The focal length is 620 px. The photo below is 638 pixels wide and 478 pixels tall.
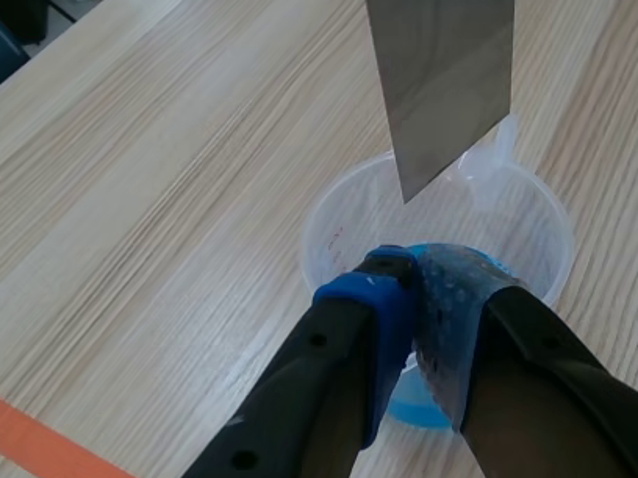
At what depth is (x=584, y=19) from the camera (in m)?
0.431

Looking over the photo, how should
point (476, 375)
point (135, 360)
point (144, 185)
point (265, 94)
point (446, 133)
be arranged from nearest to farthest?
point (476, 375) < point (446, 133) < point (135, 360) < point (144, 185) < point (265, 94)

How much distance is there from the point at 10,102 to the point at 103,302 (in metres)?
0.230

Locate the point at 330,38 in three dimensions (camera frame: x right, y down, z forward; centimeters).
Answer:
(0.9, -14.9, 46.8)

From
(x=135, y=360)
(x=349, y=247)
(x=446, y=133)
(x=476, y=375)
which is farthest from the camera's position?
(x=135, y=360)

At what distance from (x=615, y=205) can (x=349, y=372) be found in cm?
28.7

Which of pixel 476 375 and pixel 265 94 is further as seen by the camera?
pixel 265 94

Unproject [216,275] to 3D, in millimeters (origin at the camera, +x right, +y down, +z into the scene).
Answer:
(-55, 20, 336)

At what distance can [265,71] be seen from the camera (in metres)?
0.454

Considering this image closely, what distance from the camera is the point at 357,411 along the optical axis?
9.0 cm

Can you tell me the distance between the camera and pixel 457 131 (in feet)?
0.562

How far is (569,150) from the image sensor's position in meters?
0.351

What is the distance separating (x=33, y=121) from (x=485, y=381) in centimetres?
44.7

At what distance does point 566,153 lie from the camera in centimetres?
35.1

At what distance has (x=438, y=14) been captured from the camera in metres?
0.139

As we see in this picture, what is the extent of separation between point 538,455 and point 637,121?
0.339 m

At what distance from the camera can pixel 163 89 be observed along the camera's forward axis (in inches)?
18.08

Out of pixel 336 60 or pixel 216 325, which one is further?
pixel 336 60

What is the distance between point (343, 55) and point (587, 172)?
0.649ft

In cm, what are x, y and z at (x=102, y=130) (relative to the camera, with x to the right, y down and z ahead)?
(-14.9, -7.5, 44.0)

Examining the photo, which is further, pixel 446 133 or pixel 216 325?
pixel 216 325

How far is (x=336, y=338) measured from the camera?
8.4 centimetres

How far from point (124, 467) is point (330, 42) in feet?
1.074
